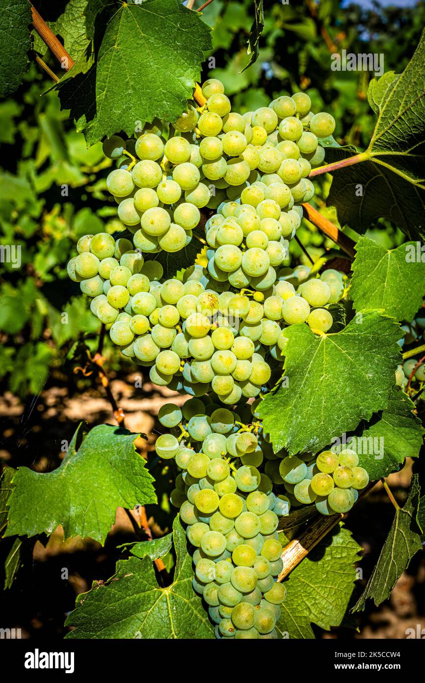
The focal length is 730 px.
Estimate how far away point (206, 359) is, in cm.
36.7
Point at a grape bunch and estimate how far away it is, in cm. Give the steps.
Pixel: (227, 515)
Edges: (197, 398), (255, 638)
Apparent size = sqrt((255 - 197)^2 + (638 - 398)^2) = 247 px
Physical size: about 12.9 cm
Depth = focal length * physical size / apparent size = 730 * 12.9 / 247 = 38.1 cm
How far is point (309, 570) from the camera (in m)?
0.425
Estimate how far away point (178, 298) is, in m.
0.378
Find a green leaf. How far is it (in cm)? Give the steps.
Pixel: (82, 488)
Edges: (7, 527), (142, 457)
Apparent size = sqrt((142 - 7)^2 + (527 - 457)^2) = 152 px
Physical size: about 8.8 cm
Depth = focal length * physical size / apparent size = 730 * 8.8 / 152 = 42.3 cm
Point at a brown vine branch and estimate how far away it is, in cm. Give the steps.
Pixel: (310, 539)
Edges: (278, 576), (377, 481)
Apparent size = sqrt((377 - 278)^2 + (576 - 481)^2) = 137 px
Physical size: about 7.6 cm
Depth = focal length * physical size / apparent size = 730 * 7.6 / 137 = 40.5 cm
